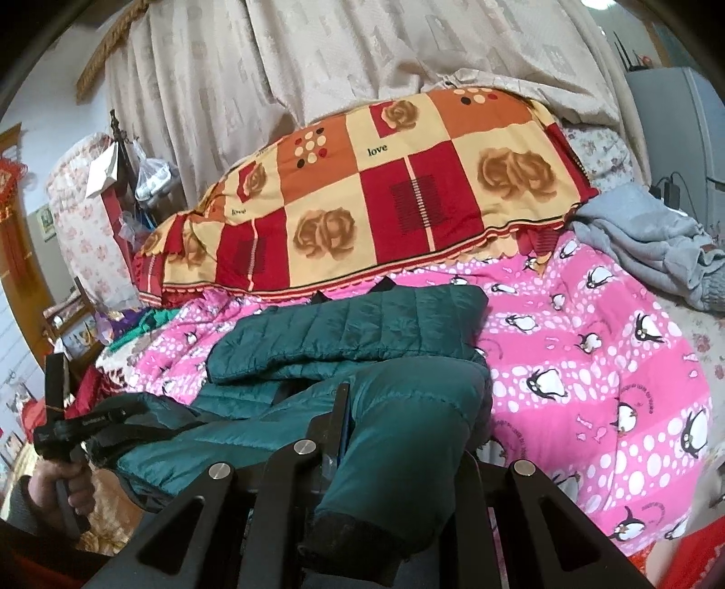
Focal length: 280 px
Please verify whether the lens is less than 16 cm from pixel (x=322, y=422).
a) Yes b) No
a

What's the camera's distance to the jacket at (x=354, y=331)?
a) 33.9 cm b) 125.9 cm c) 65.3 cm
a

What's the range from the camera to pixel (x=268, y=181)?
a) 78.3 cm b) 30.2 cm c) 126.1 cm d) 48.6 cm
a

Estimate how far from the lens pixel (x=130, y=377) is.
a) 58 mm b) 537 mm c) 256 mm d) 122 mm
b

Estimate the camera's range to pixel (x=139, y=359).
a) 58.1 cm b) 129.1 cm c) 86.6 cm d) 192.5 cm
a

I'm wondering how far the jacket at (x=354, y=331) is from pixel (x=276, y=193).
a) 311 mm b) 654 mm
b

